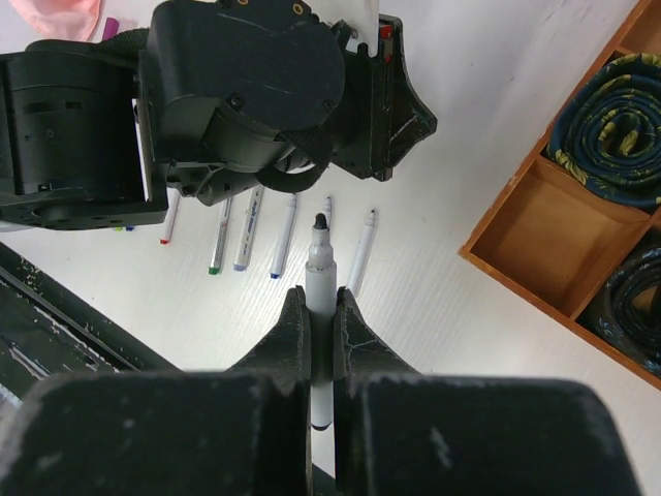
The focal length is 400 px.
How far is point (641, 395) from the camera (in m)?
0.303
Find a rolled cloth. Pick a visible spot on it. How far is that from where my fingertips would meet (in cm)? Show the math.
Where the fingertips would meet: pixel (325, 295), depth ≈ 14.9 cm
Rolled cloth: pixel (609, 114), depth ≈ 27.5 cm
Ahead = object depth - fingertip depth = 27.5 - 14.9 = 12.6 cm
Right of the fingertips ≈ 19.4 cm
Down from the fingertips ≈ -11.0 cm
Total distance = √(ahead² + right² + down²) = √(12.6² + 19.4² + (-11.0)²) = 25.6 cm
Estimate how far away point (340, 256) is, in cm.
37.6
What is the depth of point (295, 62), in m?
0.145
